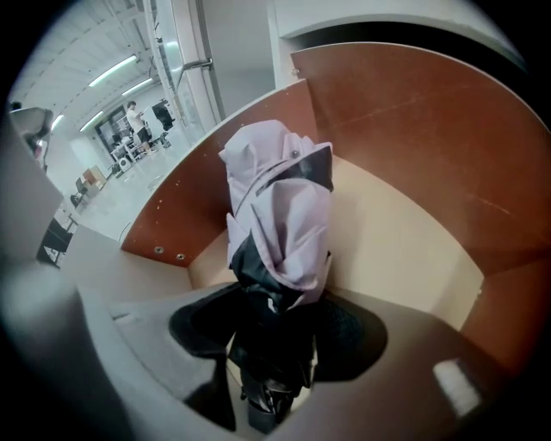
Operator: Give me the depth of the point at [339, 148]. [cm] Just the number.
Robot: 14.2
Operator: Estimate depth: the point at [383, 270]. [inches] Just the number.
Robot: 3.6
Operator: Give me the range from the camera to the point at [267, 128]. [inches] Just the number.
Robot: 3.1
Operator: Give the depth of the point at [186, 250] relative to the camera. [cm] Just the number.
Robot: 14.4
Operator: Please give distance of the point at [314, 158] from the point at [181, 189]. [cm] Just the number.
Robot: 11.2
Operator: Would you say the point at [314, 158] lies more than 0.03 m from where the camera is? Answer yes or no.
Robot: Yes
